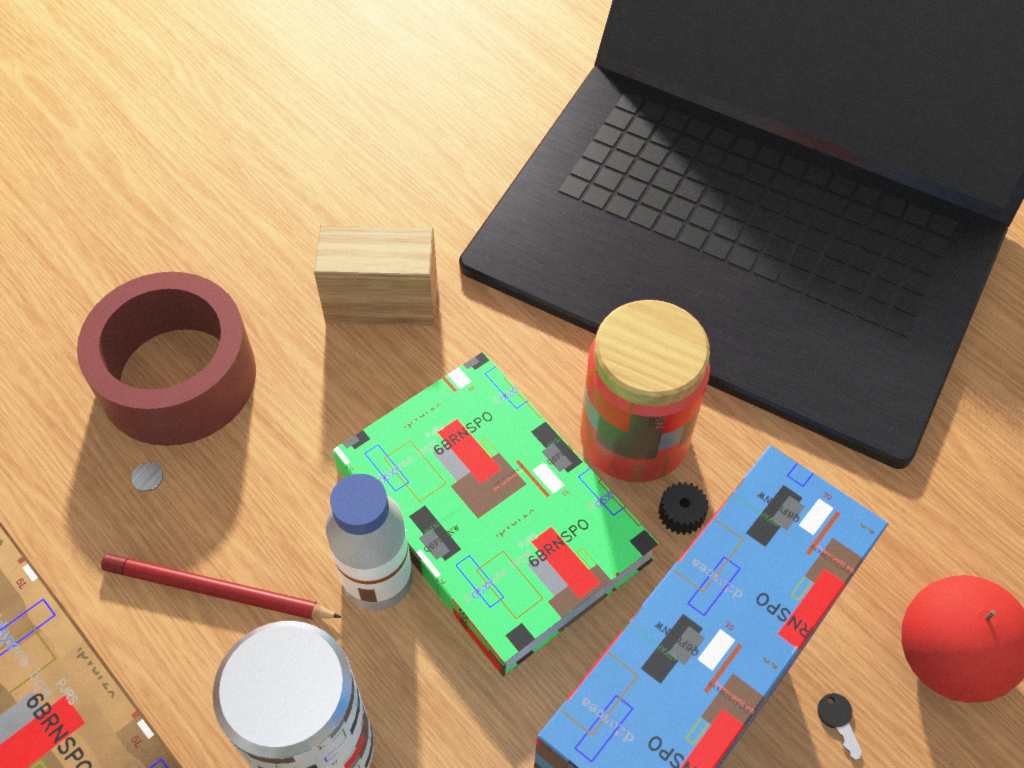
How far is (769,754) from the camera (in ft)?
2.185

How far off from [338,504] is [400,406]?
139 millimetres

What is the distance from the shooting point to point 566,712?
1.535 ft

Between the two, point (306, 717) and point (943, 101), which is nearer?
point (306, 717)

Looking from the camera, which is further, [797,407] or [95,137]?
[95,137]

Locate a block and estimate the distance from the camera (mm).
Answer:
[377, 275], 763 mm

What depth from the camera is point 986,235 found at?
84.1 centimetres

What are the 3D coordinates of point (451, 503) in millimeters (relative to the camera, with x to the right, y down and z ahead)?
(-37, 72, 716)

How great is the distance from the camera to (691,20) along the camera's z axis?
0.879 m

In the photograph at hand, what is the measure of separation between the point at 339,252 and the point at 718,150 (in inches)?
11.81

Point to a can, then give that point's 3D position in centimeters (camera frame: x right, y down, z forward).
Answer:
(292,700), at (-10.3, 14.9, 55.7)

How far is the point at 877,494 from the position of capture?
2.459 ft

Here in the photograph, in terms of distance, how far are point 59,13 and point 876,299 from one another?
2.240 ft

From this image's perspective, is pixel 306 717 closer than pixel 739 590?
No

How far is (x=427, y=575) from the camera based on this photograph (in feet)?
2.314

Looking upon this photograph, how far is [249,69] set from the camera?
36.85 inches

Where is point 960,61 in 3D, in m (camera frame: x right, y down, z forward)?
(0.308, -0.222, 0.814)

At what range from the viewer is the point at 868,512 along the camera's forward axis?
0.513 m

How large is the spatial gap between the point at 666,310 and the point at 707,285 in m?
0.140
